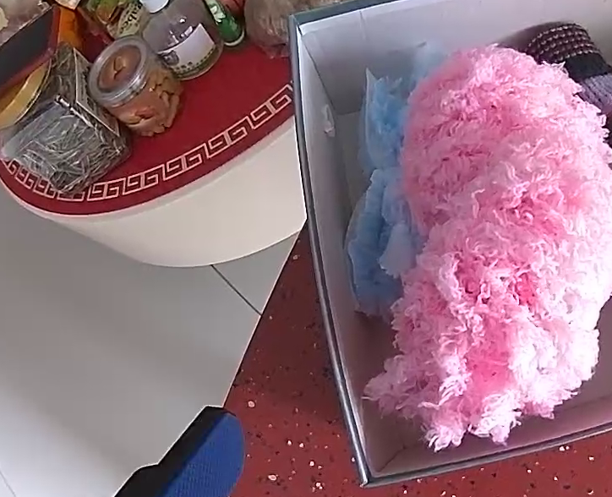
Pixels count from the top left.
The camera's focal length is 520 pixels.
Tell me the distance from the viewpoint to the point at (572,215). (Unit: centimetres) 14.5cm
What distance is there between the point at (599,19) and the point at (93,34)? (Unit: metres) 0.673m
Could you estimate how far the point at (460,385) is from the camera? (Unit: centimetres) 15.1cm
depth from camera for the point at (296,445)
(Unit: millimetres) 278mm
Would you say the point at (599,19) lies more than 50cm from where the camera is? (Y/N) N
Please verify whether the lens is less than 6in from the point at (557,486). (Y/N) N
